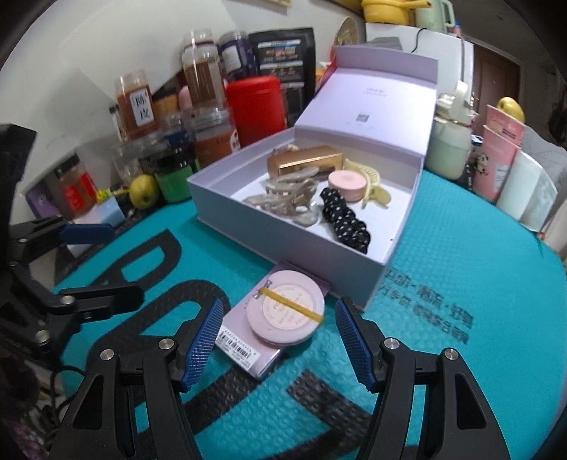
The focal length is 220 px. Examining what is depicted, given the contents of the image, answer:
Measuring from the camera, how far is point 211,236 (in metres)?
0.241

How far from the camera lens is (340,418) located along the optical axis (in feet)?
0.343

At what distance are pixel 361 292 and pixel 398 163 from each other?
0.219 metres

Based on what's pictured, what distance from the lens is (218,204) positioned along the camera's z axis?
0.208 meters

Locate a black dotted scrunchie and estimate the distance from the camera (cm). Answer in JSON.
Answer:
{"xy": [341, 219], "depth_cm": 20.7}

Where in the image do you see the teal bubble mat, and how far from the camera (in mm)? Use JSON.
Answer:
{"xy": [442, 269], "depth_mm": 176}

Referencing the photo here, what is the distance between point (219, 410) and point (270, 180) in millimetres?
230

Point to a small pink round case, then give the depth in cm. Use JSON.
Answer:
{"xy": [347, 184], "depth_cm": 25.3}

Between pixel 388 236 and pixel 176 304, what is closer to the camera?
pixel 176 304

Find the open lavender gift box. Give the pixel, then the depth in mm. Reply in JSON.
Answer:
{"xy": [283, 234], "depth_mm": 169}

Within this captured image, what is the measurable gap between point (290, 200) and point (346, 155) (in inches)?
6.58

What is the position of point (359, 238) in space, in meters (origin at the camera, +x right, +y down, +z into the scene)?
(0.069, -0.002, 0.181)

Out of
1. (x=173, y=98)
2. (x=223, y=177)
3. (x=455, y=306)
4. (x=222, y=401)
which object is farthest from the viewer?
(x=173, y=98)

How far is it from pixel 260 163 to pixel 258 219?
168mm

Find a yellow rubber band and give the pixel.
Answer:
(290, 303)

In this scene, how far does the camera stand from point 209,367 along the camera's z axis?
5.42 inches

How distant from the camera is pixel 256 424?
0.349 ft

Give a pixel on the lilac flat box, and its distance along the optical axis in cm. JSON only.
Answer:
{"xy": [248, 340], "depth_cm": 13.8}

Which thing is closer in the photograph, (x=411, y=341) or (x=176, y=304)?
(x=411, y=341)

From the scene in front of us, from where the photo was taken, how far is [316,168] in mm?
265

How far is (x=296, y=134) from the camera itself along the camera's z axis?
1.136ft

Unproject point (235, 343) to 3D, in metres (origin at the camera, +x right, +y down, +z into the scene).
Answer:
(-0.030, 0.070, 0.136)

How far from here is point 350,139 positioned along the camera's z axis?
293 millimetres
